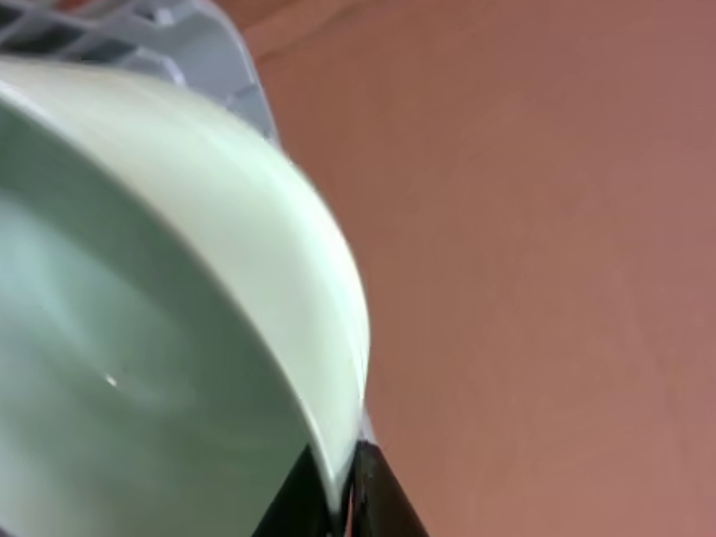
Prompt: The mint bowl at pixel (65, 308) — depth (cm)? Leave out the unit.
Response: 14.4

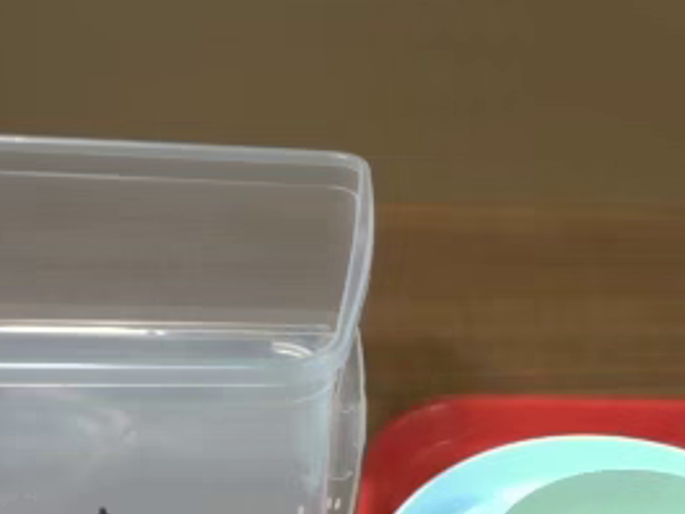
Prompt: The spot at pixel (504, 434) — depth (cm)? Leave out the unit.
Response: 37.7

